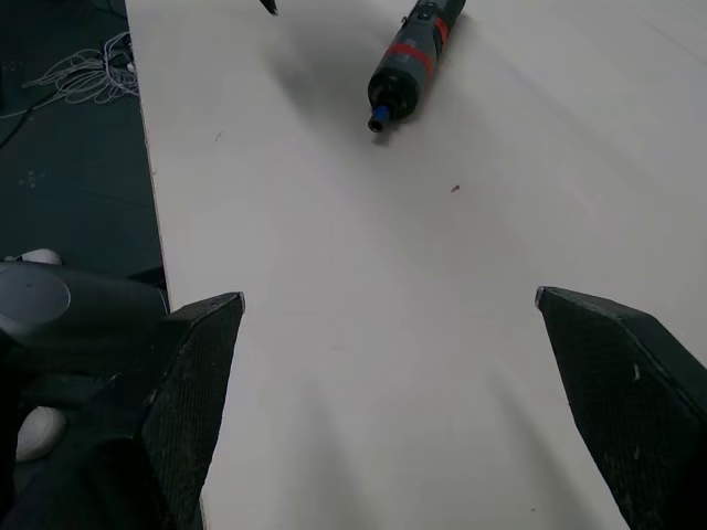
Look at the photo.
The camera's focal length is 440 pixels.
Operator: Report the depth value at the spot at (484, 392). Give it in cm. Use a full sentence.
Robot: From where the picture was taken, the spot at (484, 392) is about 18.2 cm away.
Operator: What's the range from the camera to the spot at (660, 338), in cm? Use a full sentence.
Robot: From where the picture was taken, the spot at (660, 338) is about 6.9 cm away.
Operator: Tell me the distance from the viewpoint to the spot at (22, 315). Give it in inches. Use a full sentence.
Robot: Seen from the camera, the spot at (22, 315) lies at a depth of 13.3 in.
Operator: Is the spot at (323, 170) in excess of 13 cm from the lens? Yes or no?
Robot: Yes
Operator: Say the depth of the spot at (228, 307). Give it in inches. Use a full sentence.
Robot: The depth of the spot at (228, 307) is 3.7 in.
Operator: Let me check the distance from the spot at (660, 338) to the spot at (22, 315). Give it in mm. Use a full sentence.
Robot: The spot at (660, 338) and the spot at (22, 315) are 407 mm apart.
